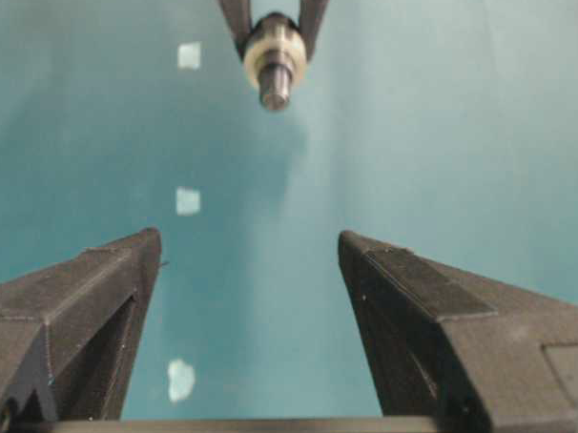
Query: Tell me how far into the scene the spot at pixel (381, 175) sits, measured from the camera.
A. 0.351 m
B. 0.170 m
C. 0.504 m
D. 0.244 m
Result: A
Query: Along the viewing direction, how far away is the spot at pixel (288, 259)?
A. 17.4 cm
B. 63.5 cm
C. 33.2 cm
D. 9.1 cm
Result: C
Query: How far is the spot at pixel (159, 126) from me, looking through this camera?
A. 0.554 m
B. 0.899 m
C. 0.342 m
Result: C
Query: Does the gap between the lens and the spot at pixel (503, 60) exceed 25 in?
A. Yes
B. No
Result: B
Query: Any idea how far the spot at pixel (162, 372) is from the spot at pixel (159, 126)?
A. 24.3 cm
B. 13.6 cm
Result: B
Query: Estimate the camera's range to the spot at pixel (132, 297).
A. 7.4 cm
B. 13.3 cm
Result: B
